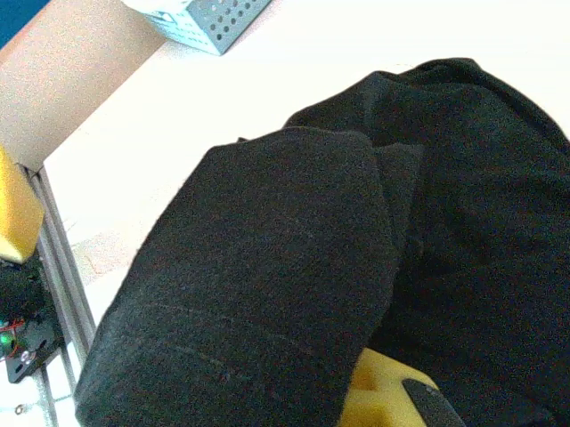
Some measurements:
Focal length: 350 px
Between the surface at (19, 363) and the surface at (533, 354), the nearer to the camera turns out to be the surface at (533, 354).
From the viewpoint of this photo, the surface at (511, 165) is 0.230 m away.
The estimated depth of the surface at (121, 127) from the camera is 0.521 m.
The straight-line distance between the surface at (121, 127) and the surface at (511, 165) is 0.499 m.
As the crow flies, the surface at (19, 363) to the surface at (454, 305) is 0.434 m.
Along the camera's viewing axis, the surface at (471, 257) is 0.204 m out.
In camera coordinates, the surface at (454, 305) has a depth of 0.188 m.
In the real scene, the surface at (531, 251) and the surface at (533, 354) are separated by 0.053 m, point to point.
